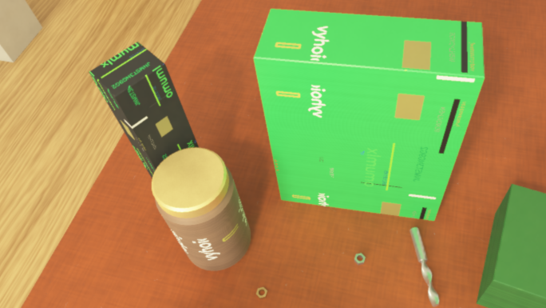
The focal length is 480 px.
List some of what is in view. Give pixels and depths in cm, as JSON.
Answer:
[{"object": "jar", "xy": [202, 207], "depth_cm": 38.6}, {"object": "box", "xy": [144, 104], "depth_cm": 37.6}]

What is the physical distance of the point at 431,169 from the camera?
0.415 metres

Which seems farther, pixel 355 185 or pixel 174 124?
pixel 355 185

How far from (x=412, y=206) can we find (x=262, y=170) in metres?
0.173

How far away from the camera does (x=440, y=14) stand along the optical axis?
2.192 feet

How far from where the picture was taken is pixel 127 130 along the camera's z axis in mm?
409

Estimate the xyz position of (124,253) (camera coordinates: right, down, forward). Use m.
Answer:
(-0.155, 0.104, 0.508)

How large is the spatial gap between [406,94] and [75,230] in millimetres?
385

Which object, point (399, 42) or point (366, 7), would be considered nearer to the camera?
point (399, 42)

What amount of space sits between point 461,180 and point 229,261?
0.862 feet

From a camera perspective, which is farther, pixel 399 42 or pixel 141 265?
pixel 141 265

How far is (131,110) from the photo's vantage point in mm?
370

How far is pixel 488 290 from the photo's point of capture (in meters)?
0.404

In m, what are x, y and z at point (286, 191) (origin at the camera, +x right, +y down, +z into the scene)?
(0.015, 0.040, 0.505)

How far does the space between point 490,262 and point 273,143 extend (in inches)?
8.82

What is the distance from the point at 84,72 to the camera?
62.78 inches

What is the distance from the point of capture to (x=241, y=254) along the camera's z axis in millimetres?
479

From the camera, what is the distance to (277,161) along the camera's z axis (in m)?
0.460
